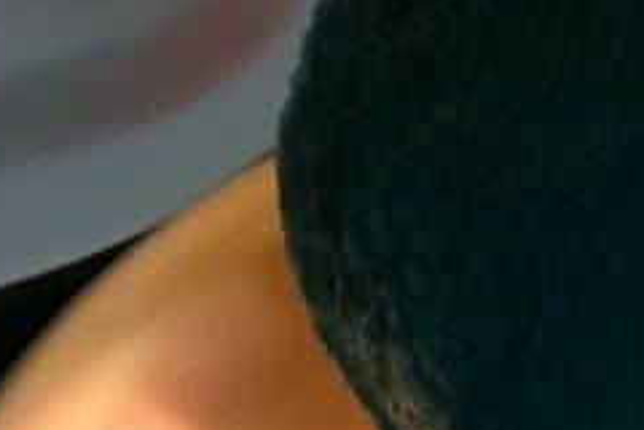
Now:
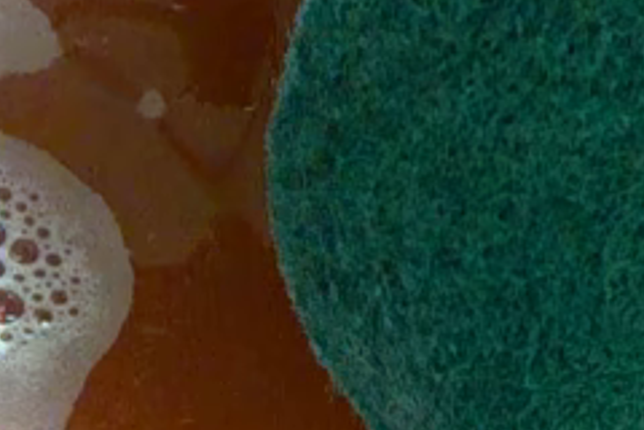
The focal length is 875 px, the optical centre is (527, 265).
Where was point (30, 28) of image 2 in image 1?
out of view
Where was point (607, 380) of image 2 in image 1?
moved
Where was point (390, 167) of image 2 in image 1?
moved
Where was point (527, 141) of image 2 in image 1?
moved
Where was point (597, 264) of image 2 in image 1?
moved
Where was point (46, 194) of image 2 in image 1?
out of view
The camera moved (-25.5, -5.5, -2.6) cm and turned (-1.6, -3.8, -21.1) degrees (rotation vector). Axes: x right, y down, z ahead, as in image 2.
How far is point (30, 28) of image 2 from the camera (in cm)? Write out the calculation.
Match in image 1: out of view, so can't triangulate
Estimated depth ≈ 8.0 cm
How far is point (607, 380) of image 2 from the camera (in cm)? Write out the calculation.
Match in image 1: it moved, so can't triangulate
Estimated depth ≈ 7.8 cm
